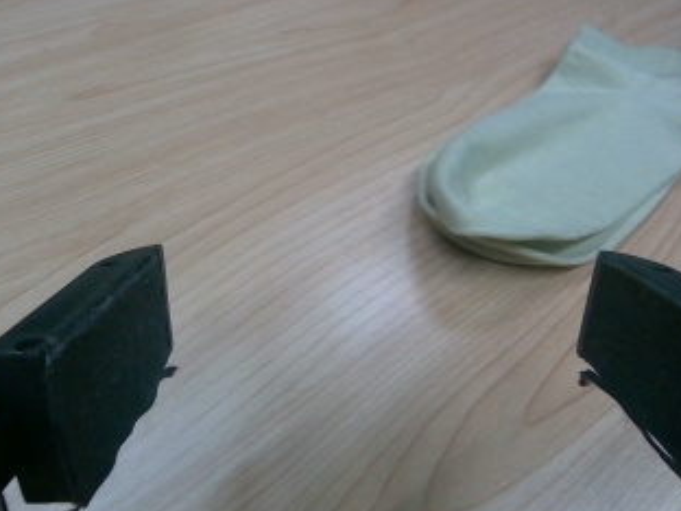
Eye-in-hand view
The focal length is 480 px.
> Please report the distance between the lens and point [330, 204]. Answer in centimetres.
18.5 centimetres.
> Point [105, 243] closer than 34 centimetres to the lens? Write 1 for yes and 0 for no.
1
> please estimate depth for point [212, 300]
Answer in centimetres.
15.4 centimetres.
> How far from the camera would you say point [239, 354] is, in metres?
0.142 metres.
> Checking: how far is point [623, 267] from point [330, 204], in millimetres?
116 millimetres.
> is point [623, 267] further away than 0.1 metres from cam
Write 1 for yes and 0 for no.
0
